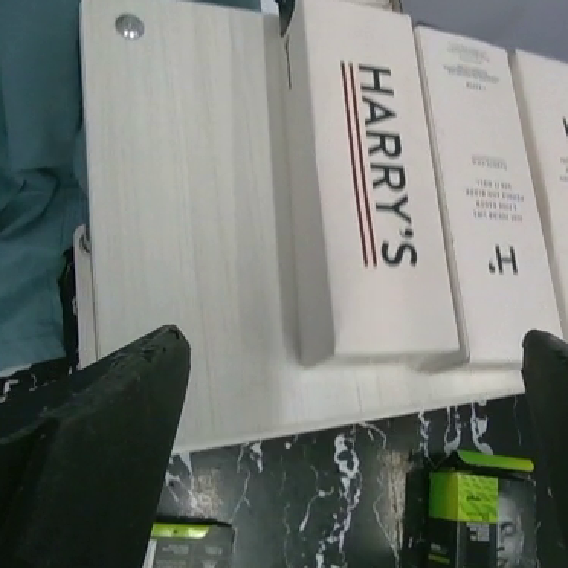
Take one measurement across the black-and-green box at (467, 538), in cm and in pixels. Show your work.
Actual size ≈ 10.8 cm
Opposite edges: (428, 538), (533, 538)
Size in the image = 533 - 428 = 105 px
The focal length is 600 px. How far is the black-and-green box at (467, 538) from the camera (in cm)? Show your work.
Distance = focal length · actual size / size in the image = 600 · 10.8 / 105 = 61.7 cm
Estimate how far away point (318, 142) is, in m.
0.24
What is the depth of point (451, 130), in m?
0.27
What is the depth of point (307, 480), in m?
0.58
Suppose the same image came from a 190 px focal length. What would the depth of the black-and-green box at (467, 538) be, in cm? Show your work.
Distance = focal length · actual size / size in the image = 190 · 10.8 / 105 = 19.5 cm
